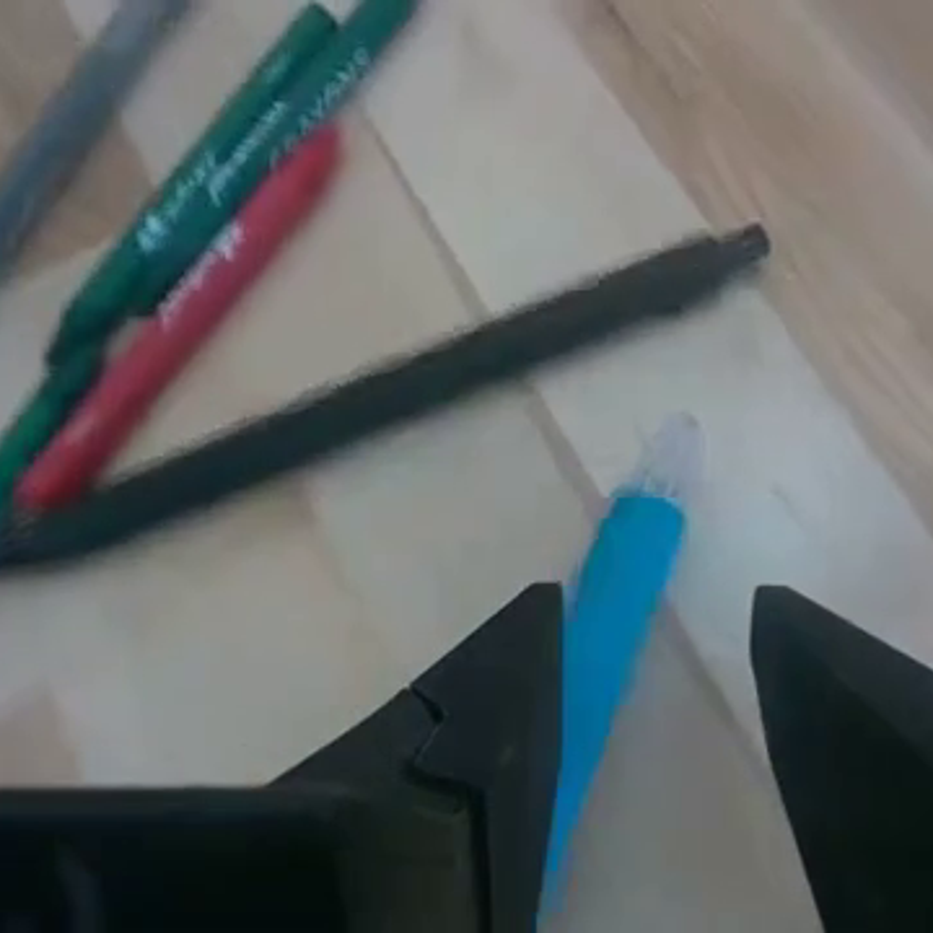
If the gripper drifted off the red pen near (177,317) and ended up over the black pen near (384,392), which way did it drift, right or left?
right
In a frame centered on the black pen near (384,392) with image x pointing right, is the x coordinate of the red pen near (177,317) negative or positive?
negative
